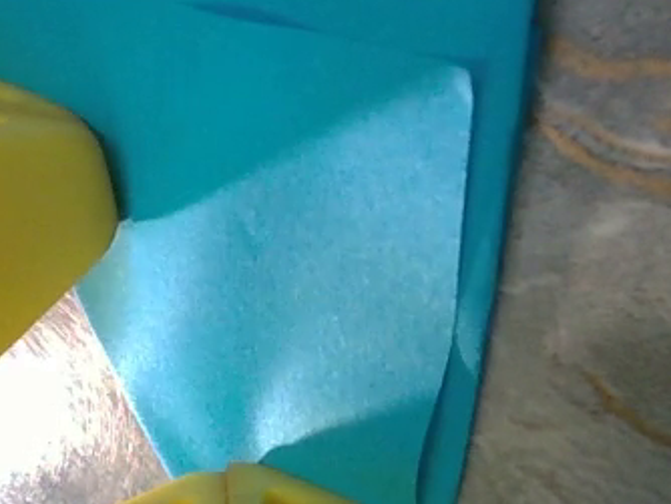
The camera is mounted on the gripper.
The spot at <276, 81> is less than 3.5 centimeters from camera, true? No.
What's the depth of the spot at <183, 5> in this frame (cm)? 7.4 centimeters.
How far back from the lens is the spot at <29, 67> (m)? 0.091 meters.
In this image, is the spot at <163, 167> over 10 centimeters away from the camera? No.
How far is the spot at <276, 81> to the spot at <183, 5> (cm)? 1.3 centimeters.
